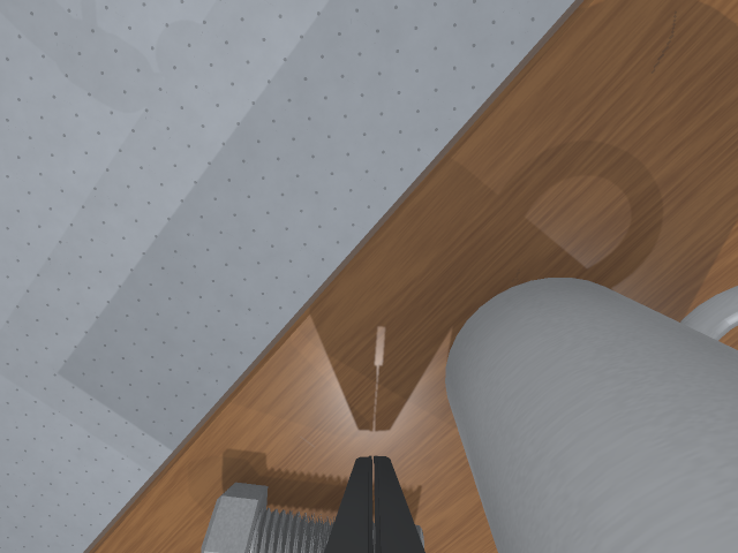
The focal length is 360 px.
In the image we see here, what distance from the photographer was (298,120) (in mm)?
685

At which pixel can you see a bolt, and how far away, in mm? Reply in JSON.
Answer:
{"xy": [262, 527], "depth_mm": 148}

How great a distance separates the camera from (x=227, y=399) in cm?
15.4

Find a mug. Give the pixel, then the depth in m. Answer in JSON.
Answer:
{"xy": [600, 421], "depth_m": 0.070}

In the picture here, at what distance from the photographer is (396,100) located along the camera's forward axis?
67.3cm

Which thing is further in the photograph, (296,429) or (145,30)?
(145,30)

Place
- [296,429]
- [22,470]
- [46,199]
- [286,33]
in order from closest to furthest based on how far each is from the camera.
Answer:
[296,429], [286,33], [46,199], [22,470]

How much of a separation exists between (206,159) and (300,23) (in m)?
0.300

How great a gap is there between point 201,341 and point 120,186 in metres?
0.358

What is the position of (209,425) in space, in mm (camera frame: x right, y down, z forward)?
(-69, 64, 156)

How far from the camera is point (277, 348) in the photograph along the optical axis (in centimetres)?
14.6

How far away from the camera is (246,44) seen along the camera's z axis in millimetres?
653

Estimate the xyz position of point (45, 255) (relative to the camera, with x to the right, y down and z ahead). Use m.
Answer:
(-0.680, -0.045, 0.764)

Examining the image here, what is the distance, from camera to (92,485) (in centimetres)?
92.3

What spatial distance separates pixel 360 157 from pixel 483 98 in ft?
0.822

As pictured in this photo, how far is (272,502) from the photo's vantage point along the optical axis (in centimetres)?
16.6

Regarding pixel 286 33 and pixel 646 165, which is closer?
pixel 646 165

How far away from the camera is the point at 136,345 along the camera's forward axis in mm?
816

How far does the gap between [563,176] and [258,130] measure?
0.675 meters
